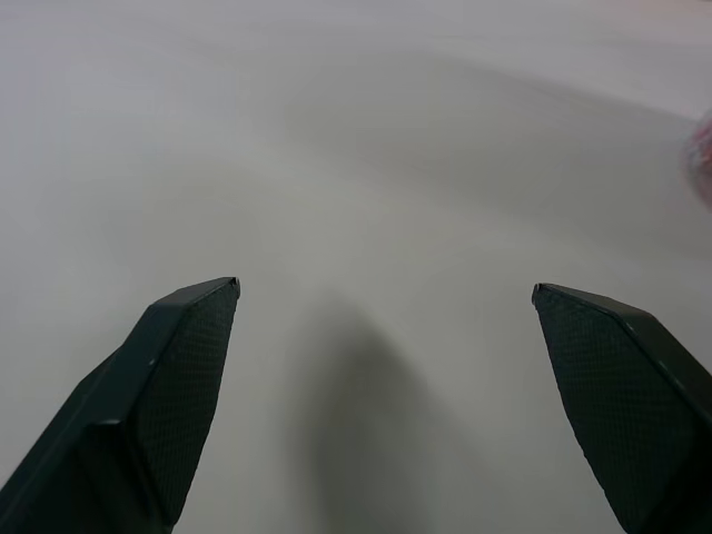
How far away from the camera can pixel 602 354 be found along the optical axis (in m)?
0.075

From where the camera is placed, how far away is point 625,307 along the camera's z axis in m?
0.076

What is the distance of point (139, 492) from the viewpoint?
6.2cm

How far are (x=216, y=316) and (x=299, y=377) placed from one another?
0.043 meters

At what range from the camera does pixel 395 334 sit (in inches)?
5.27

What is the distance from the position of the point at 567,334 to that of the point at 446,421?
0.046m

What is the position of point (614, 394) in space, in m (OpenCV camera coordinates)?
(0.043, 0.021, 0.072)

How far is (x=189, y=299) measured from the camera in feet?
0.255

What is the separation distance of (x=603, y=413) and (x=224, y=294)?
0.075 m

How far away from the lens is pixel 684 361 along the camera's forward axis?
0.208 ft

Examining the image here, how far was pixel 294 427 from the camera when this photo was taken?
0.116 meters

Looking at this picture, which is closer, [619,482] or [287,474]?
[619,482]

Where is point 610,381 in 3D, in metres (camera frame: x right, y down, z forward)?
(0.043, 0.019, 0.073)

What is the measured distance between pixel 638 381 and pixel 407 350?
7.1cm

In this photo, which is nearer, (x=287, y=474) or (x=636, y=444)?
(x=636, y=444)

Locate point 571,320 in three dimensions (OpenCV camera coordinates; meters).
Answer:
(0.043, 0.010, 0.086)

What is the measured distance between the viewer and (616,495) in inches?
2.76

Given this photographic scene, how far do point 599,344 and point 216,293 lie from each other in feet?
0.234

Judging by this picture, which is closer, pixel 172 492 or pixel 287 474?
pixel 172 492

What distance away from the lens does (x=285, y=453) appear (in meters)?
0.111

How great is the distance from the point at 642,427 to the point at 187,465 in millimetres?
72
